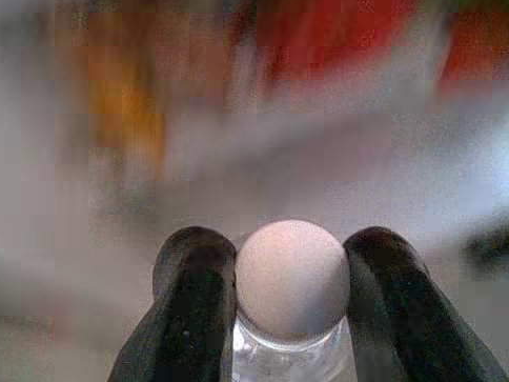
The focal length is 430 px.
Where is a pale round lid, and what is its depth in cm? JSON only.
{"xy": [292, 276], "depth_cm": 9.4}
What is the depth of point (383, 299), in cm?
7.2
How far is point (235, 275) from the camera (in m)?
0.093
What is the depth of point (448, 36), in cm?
40.8
